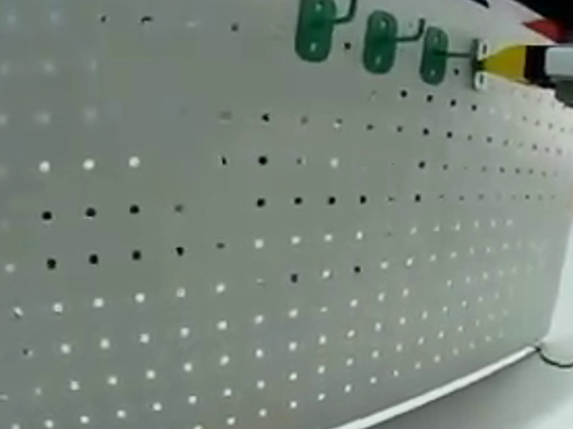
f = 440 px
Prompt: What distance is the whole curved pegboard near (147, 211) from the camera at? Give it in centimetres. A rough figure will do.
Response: ~24 centimetres

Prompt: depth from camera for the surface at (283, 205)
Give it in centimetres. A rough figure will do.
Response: ~28 centimetres

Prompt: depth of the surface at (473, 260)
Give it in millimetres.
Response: ~373 millimetres

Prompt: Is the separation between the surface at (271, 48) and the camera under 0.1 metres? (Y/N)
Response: N

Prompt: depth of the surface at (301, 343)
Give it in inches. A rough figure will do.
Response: ~12 inches

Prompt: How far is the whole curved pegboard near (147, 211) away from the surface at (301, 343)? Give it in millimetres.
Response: ~145 millimetres

